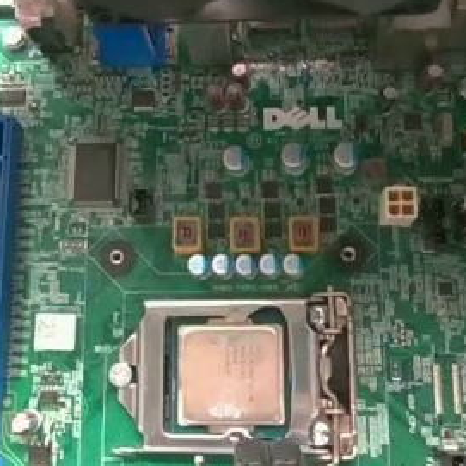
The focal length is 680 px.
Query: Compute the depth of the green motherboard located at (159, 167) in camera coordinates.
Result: About 21.7 cm.
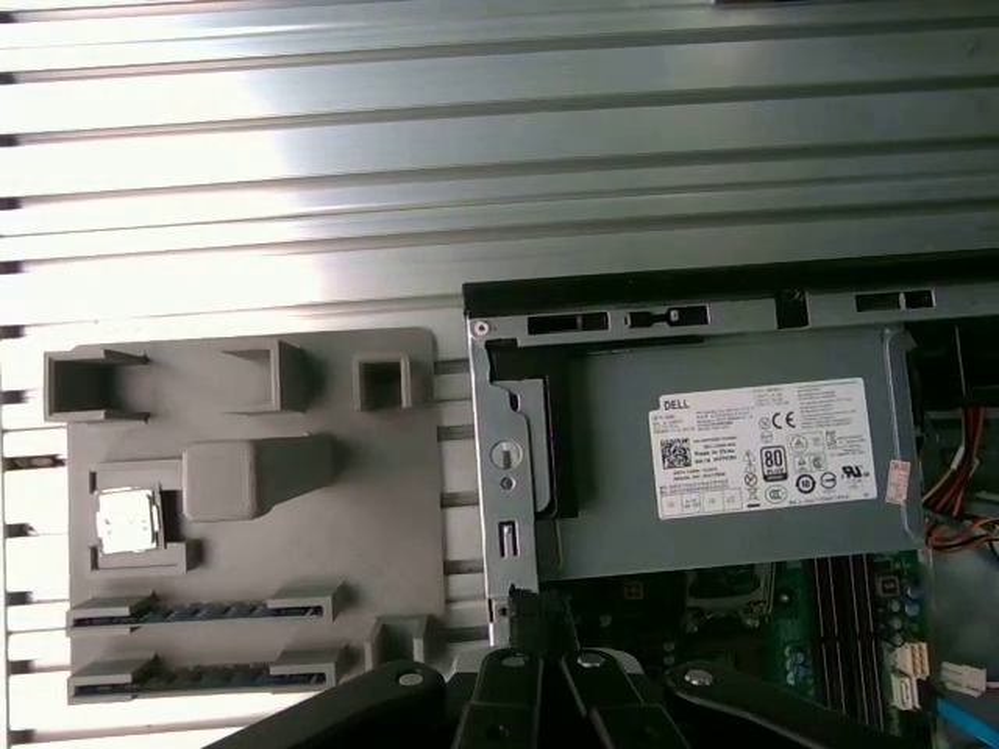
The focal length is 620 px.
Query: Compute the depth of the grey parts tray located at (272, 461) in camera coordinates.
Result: About 24.6 cm.
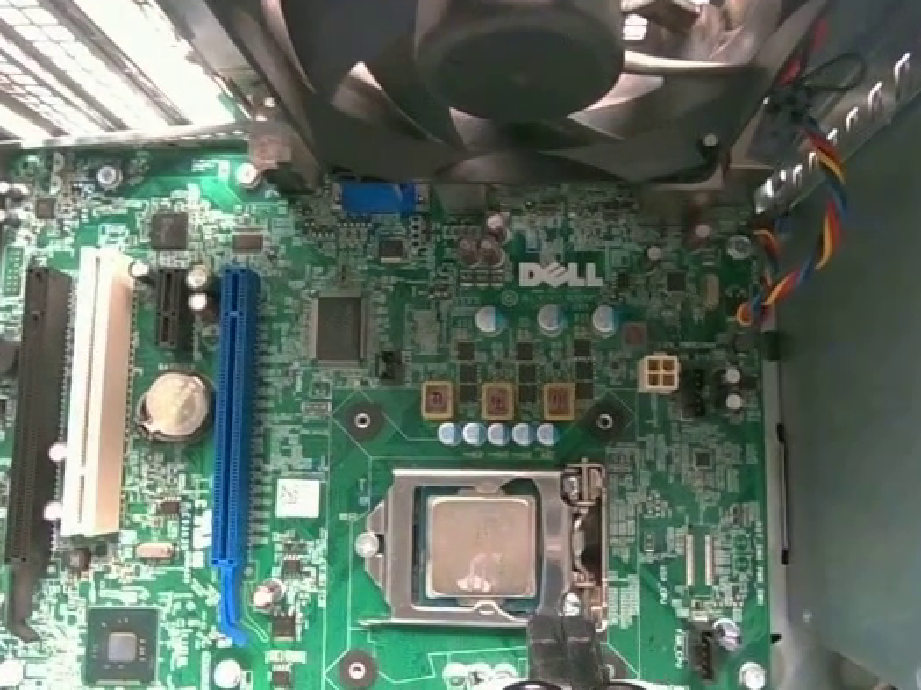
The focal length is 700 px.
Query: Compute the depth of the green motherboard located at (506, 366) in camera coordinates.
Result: About 20.6 cm.
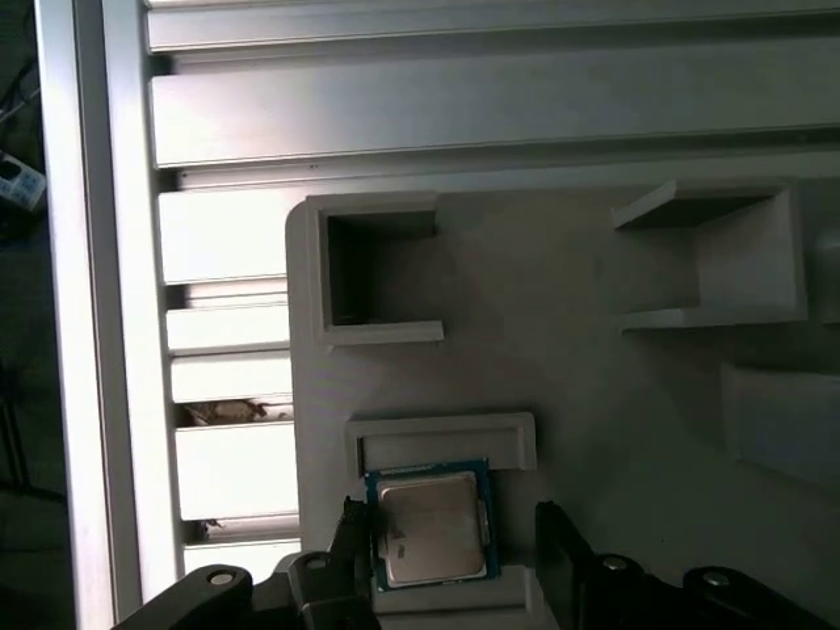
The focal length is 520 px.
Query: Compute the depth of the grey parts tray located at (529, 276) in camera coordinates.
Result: About 16.9 cm.
